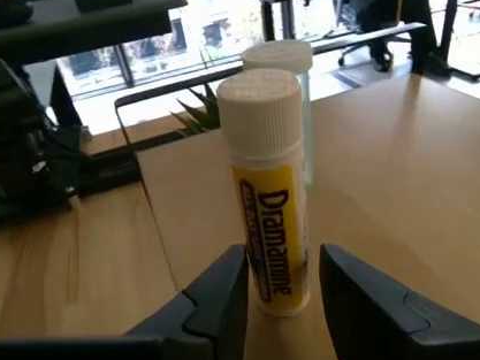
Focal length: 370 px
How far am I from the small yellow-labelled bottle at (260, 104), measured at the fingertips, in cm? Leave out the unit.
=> 5.3
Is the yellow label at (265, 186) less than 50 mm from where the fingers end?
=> yes
